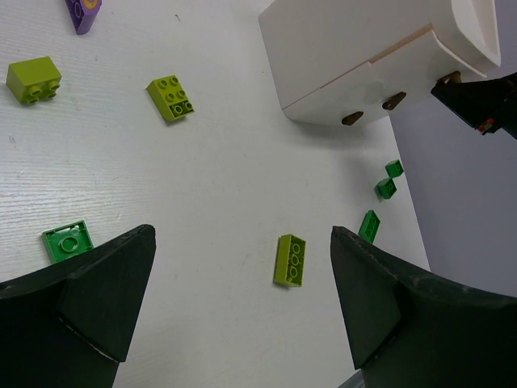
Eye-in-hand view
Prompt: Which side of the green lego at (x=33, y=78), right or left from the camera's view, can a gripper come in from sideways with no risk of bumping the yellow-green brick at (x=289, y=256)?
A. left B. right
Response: A

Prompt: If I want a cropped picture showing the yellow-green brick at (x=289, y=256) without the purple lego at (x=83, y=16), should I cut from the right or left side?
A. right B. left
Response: B

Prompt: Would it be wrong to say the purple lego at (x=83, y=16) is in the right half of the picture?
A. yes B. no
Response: A

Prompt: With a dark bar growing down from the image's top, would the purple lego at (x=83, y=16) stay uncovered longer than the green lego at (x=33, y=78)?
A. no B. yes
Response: A

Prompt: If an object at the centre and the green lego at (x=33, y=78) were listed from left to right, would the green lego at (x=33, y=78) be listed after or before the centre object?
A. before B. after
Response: A

